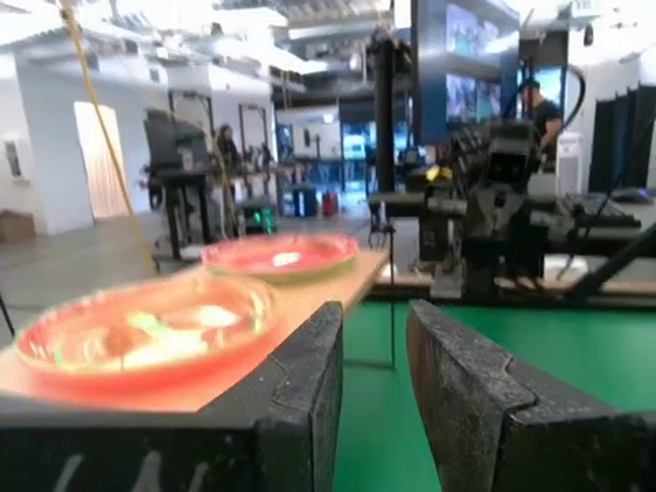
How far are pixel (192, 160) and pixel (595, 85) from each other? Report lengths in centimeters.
467.0cm.

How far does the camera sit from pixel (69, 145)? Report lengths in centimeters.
560.1cm.

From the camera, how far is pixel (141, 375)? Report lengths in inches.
9.0in.

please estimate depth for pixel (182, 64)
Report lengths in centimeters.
537.0cm.

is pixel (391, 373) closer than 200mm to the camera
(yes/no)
No.

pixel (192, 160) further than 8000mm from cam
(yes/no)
No.

